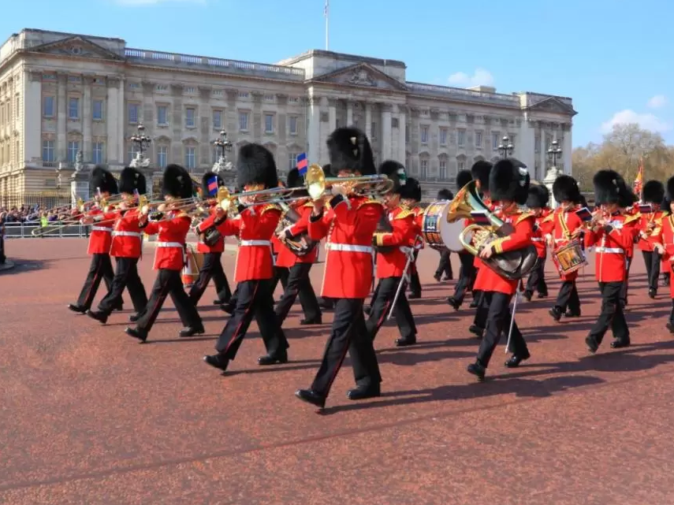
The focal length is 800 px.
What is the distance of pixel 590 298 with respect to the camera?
11092 mm

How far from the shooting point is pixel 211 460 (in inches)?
162

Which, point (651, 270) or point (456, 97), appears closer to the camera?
point (651, 270)

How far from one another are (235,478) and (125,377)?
95.7 inches

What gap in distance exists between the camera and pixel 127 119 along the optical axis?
5623 centimetres

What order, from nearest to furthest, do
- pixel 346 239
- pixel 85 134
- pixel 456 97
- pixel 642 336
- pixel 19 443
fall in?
pixel 19 443, pixel 346 239, pixel 642 336, pixel 85 134, pixel 456 97

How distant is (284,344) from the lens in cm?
653

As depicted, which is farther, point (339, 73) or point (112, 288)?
point (339, 73)

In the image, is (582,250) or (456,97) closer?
(582,250)

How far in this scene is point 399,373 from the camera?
6181 millimetres

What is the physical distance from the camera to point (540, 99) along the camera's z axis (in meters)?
74.3

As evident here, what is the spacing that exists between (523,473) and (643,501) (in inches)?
22.8

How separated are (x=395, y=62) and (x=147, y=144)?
2285 cm

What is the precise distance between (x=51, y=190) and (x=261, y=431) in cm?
5100

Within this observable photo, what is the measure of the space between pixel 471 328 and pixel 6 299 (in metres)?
6.57

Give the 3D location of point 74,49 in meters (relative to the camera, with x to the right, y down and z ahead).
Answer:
(-17.28, -13.41, 52.86)

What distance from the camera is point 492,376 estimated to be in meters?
6.05

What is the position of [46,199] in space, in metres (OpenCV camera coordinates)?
(-15.41, -2.81, 42.77)

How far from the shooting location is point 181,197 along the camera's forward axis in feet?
26.9

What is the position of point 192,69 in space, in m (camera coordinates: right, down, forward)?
(-10.41, -13.22, 57.71)

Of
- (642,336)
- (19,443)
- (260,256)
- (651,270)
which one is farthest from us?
(651,270)

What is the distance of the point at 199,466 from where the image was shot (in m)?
4.01

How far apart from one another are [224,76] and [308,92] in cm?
697
